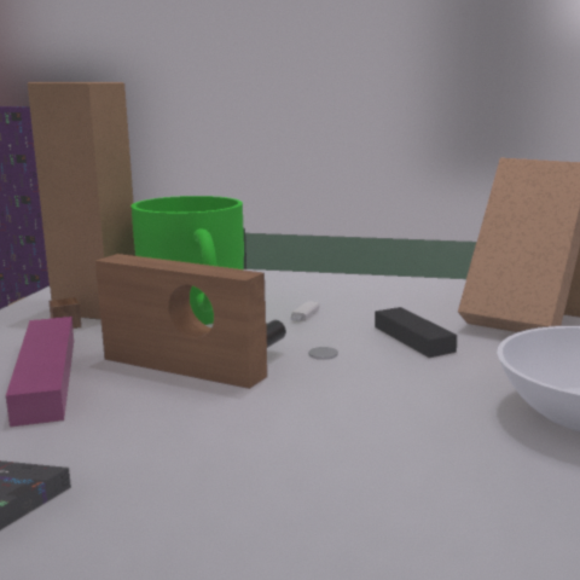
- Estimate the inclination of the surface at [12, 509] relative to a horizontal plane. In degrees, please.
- 89°
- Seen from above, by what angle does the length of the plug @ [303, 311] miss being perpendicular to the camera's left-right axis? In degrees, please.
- 24°
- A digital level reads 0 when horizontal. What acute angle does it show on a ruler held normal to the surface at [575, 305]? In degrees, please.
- 0°
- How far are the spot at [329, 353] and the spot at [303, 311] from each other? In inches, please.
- 3.4 in
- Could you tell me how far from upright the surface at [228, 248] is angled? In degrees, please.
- 1°
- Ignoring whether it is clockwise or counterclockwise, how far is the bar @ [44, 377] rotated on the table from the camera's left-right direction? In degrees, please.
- 77°
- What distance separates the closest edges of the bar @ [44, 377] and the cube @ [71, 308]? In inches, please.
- 1.1 in
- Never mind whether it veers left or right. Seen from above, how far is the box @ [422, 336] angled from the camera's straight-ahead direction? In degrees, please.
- 23°
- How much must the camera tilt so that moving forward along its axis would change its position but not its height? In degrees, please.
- 16°
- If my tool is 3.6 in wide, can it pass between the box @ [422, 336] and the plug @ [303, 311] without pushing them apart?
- nope
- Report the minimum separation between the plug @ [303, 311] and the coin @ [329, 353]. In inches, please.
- 2.4 in
